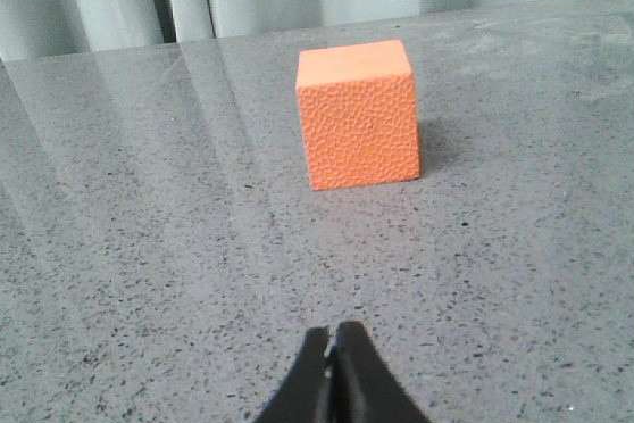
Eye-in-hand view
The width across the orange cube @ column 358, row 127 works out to 59 mm.
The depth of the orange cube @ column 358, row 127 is 287 mm.
